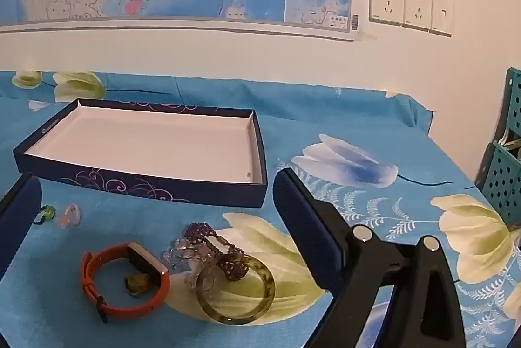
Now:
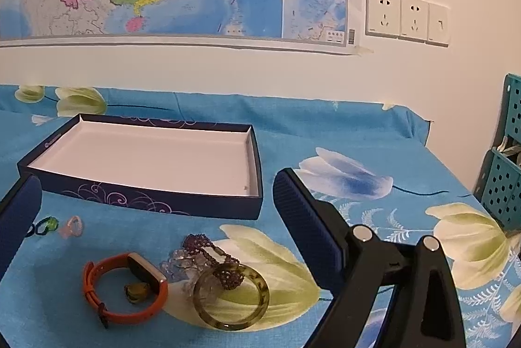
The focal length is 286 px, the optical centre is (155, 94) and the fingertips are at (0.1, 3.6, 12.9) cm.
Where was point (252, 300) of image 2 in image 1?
[257, 292]
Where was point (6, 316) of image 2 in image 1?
[2, 311]
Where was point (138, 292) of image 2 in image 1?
[139, 284]
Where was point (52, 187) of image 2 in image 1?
[49, 175]
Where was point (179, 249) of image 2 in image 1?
[180, 239]
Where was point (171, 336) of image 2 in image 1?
[173, 330]
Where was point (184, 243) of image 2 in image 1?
[186, 232]
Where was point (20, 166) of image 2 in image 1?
[16, 153]
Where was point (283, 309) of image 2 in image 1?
[289, 301]
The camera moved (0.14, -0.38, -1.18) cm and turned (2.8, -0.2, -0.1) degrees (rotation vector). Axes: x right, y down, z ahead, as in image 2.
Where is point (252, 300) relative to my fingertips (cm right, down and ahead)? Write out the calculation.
Match in image 1: (257, 292)
Lens distortion: too large to triangulate
Depth ≈ 17.5 cm
Right of the camera ≈ 7.7 cm
Down from the camera ≈ 16.4 cm
From the fingertips = (right, down, depth) - fingertips = (7.7, 16.4, 17.5) - (0.1, 3.6, 12.9) = (7.6, 12.8, 4.6) cm
Is that point where the fingertips would close? no
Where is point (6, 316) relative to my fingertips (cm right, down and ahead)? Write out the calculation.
Match in image 1: (2, 311)
Lens distortion: too large to triangulate
Depth ≈ 15.3 cm
Right of the camera ≈ -11.9 cm
Down from the camera ≈ 17.7 cm
From the fingertips = (right, down, depth) - fingertips = (-11.9, 17.7, 15.3) - (0.1, 3.6, 12.9) = (-12.0, 14.1, 2.4) cm
Is that point where the fingertips would close? no
